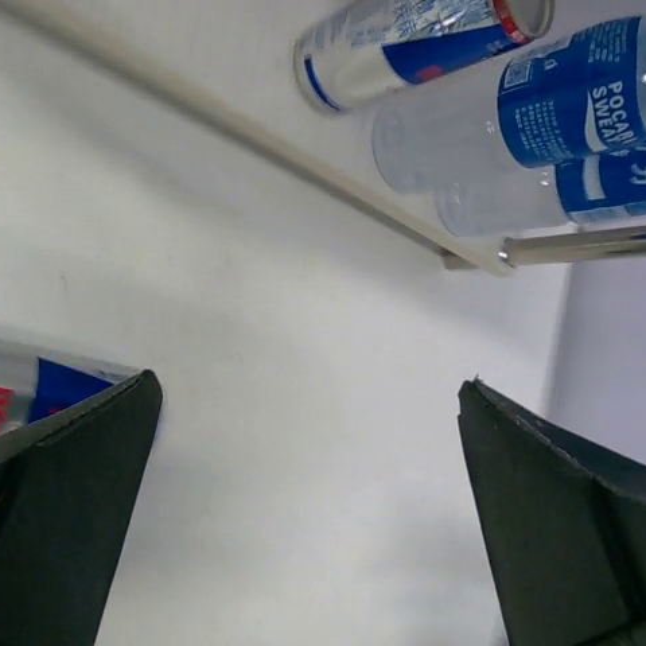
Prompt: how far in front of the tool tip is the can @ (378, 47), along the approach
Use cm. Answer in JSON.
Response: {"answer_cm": 19.6}

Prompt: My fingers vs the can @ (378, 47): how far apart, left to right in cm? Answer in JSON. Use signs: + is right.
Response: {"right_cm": 2.9}

